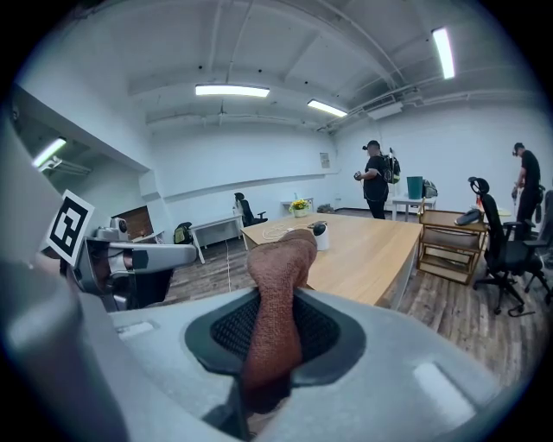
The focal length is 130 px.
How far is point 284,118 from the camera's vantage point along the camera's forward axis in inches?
116.01

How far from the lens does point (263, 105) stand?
2.558 m

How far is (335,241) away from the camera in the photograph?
1.986 feet

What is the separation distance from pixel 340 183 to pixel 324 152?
4.200 feet

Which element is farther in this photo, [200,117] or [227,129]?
[227,129]

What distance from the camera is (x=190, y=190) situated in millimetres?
2602

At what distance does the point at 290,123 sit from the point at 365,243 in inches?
160.44

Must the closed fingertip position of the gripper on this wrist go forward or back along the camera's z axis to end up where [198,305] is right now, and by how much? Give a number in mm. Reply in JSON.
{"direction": "back", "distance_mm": 47}

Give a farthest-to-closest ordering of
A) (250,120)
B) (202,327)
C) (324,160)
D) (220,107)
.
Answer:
(324,160) → (250,120) → (220,107) → (202,327)

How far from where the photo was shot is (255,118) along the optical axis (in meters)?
2.796

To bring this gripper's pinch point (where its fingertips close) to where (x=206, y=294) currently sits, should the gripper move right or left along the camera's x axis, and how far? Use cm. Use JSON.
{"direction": "left", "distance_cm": 88.1}

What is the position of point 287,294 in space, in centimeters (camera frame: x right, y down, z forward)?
(0.6, 4.9, 8.3)

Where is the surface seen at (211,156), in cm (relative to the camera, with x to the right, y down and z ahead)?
(-156.7, -155.2, 268.7)

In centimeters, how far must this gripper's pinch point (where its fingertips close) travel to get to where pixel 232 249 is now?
281.4

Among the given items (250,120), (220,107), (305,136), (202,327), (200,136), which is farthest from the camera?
(305,136)

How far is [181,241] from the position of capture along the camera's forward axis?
7.822ft

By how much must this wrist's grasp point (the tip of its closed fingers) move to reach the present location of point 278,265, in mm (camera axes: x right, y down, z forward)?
(8, -20, -8)

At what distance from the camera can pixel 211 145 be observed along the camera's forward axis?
264.2 cm

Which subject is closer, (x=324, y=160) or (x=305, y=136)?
(x=305, y=136)

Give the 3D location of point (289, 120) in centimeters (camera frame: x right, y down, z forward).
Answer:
(33.4, -287.4, 311.2)

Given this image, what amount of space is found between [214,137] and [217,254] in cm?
272.4

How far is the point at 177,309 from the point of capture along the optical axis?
0.050m

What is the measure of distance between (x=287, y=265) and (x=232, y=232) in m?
3.366

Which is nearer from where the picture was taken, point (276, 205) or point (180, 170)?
point (180, 170)

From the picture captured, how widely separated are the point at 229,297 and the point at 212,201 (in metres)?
3.250

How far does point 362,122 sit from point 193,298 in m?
5.806

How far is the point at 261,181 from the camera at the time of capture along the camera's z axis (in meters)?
3.352
